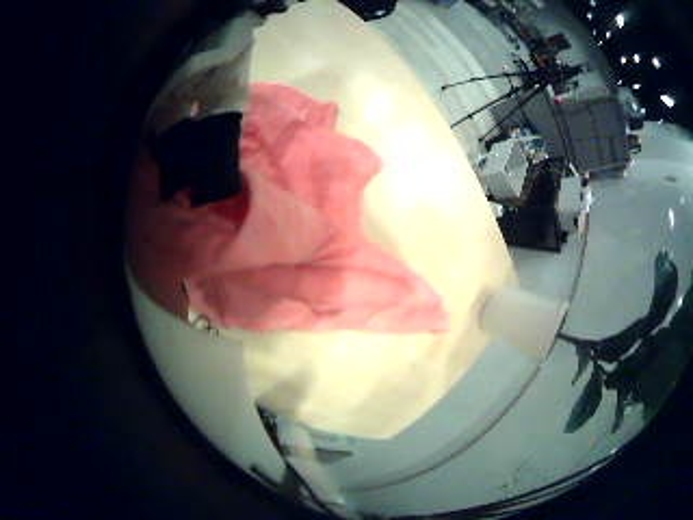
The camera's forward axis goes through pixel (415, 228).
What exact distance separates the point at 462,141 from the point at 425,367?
5.046 feet

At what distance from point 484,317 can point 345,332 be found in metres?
0.37

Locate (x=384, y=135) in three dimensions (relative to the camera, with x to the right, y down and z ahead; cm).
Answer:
(-5.4, -16.0, 25.2)

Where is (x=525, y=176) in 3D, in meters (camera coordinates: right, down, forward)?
(0.938, -0.450, 1.197)

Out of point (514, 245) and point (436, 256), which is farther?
point (514, 245)

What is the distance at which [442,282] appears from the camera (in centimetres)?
33.4

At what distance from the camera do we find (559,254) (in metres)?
0.93

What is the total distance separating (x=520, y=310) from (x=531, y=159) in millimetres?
1452

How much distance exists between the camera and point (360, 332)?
250 mm

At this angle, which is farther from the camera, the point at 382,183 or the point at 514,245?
the point at 514,245

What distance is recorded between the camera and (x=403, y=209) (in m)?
0.28

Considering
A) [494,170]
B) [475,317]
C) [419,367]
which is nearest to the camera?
[419,367]

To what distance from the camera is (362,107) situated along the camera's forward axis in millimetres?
227

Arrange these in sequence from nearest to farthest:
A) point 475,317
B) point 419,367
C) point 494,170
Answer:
point 419,367, point 475,317, point 494,170

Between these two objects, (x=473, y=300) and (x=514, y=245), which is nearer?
(x=473, y=300)

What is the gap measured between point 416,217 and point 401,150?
0.406 ft

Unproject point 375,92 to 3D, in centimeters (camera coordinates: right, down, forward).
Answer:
(-7.3, -24.9, 23.5)

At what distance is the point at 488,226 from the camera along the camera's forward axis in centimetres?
40.1

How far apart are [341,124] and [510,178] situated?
139.6 cm

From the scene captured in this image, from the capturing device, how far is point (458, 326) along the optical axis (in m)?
0.37

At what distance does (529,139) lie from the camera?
3.792ft

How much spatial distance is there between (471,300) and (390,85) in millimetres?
518

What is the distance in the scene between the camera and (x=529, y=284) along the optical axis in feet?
3.08
